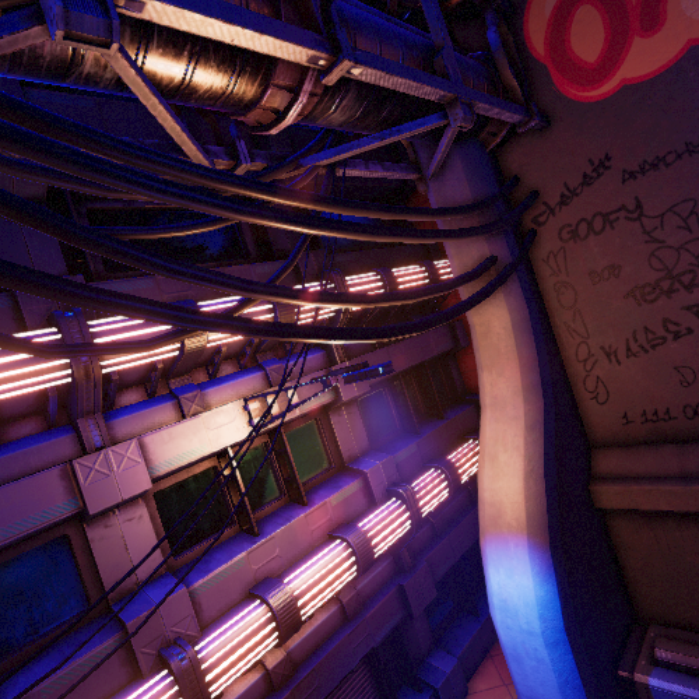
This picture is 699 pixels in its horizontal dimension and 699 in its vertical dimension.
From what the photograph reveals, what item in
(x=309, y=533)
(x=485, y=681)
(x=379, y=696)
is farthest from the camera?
(x=485, y=681)

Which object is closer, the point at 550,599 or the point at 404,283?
the point at 550,599

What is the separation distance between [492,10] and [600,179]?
3465 millimetres

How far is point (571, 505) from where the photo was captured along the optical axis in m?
8.40

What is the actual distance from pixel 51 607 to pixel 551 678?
7.25 metres

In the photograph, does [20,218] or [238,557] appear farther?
[238,557]

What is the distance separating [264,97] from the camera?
4826 millimetres

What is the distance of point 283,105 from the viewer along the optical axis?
502cm

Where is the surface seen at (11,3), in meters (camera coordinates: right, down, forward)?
(-2.23, -2.28, 2.82)

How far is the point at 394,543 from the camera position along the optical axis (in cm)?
958

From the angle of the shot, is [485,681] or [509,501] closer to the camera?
[509,501]

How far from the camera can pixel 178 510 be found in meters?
7.11

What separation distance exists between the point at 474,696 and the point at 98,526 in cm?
876

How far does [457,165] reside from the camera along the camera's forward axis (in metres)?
8.39

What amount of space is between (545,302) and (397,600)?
22.3 ft

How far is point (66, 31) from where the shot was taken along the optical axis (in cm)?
270

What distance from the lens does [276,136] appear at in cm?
946

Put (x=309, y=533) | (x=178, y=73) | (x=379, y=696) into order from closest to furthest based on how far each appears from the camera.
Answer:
(x=178, y=73) → (x=309, y=533) → (x=379, y=696)

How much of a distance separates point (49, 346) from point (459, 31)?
9909 millimetres

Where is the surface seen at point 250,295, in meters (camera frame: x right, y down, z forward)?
(-1.00, -0.53, 4.39)

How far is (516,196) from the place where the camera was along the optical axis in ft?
31.1

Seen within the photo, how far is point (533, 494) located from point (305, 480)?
4.20 metres

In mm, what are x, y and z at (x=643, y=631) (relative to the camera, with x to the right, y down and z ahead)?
(5464, 5295, 8762)
